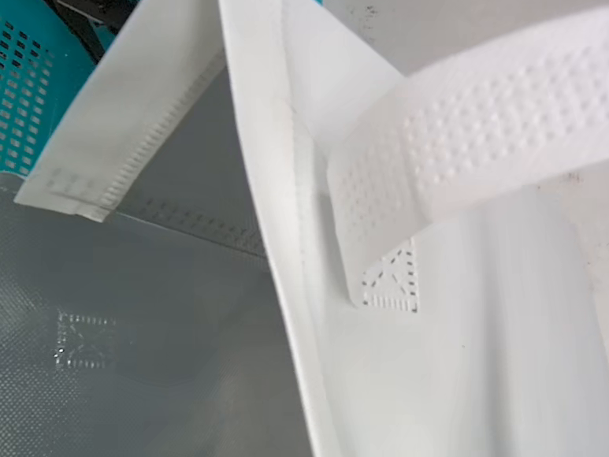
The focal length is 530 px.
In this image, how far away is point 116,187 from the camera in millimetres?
151

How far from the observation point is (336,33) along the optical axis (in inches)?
4.96

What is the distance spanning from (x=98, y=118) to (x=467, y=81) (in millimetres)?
94

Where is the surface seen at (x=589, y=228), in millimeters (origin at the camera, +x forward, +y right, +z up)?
(373, 211, 0)

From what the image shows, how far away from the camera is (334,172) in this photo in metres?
0.103

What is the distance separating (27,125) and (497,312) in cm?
52.9

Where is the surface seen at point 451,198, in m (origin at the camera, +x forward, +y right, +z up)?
(0.084, 0.024, 0.004)

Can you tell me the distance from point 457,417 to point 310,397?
0.074 meters

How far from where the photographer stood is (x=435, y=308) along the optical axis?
139mm

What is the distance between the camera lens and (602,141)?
2.78 inches

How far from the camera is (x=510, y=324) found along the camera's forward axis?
0.559 feet

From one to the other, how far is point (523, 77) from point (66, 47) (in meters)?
0.611

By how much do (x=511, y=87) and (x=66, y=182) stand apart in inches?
4.73

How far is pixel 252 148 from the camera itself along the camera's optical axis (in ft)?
0.301

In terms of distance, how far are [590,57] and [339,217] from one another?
49 mm

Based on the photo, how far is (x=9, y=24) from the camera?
56.6 cm

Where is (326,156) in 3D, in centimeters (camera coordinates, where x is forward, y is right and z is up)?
(10.6, 0.5, 1.3)

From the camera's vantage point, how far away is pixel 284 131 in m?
0.099
